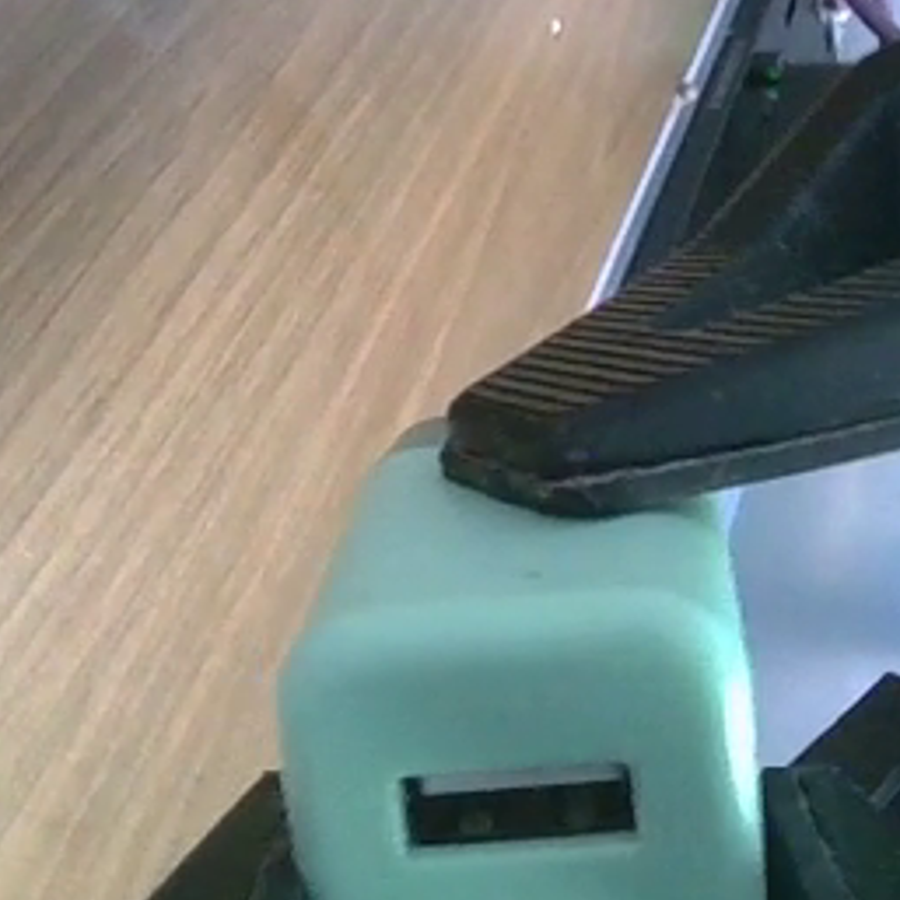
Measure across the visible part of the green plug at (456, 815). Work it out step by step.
True span ≈ 2.5 cm
Endpoints: (291, 826), (760, 797)
Span in pixels = √((760 − 291)² + (826 − 797)²) = 470 px
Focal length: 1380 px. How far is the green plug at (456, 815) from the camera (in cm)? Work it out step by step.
Distance = focal length × true span / span in pixels = 1380 × 2.5 / 470 = 7.3 cm
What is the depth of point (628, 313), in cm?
10.3
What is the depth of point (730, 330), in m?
0.091
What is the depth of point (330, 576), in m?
0.082
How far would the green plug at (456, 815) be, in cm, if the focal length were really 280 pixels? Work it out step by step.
Distance = focal length × true span / span in pixels = 280 × 2.5 / 470 = 1.5 cm
